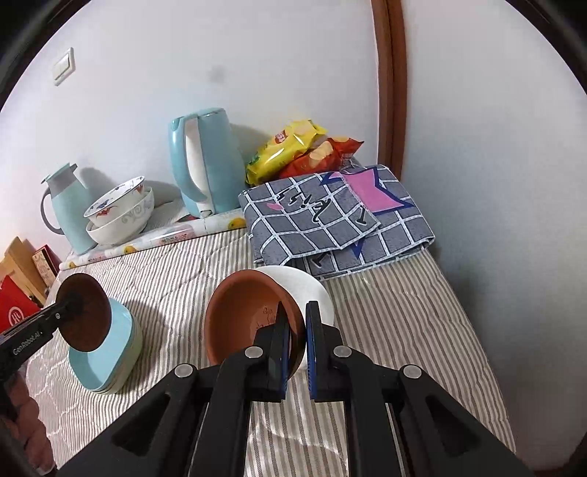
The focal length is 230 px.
what is distance of the surface at 298,128 to the camera
I need it in cm. Round it. Just the number.
40
what is distance of the surface at 247,80 to the camera
I need it in cm. Round it. Just the number.
38
what is distance of the surface at 149,240 to the camera
I need it in cm. Round it. Just the number.
37
what is distance of the surface at 418,76 to the camera
I need it in cm. Round it. Just the number.
32
what is distance of the surface at 422,313 to the camera
I need it in cm. Round it. Just the number.
25
what is distance of the surface at 229,209 to the camera
I need it in cm. Round it. Just the number.
41
